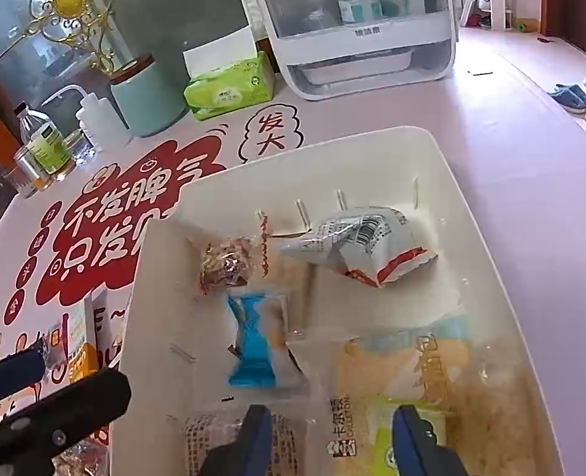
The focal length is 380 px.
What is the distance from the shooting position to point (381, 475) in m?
0.170

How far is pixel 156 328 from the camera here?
0.265 meters

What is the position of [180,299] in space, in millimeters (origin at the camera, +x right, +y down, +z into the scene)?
(-96, 49, 308)

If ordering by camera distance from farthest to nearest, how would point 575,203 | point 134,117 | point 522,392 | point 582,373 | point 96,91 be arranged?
1. point 96,91
2. point 134,117
3. point 575,203
4. point 582,373
5. point 522,392

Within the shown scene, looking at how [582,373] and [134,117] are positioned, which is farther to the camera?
[134,117]

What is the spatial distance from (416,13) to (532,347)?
432mm

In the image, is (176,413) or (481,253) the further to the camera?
(176,413)

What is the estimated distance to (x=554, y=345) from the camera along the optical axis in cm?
22.2

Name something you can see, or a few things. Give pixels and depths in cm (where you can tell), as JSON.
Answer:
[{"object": "yellow packet", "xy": [392, 380], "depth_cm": 21.1}, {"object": "white bin", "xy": [429, 140], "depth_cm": 27.7}, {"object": "blue packet", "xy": [253, 343], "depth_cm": 26.6}, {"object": "green packet", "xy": [389, 460]}]

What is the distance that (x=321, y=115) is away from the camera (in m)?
0.505

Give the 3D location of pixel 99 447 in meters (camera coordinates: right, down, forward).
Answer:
(-0.184, 0.178, 0.271)

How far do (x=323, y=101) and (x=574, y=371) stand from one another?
1.542 feet

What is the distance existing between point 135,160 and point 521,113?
0.589m

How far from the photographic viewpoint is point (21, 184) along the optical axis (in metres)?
0.708

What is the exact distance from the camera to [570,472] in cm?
16.0

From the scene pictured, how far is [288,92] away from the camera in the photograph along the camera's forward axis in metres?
0.584

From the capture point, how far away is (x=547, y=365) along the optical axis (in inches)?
8.46

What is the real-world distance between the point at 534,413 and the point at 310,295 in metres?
0.203
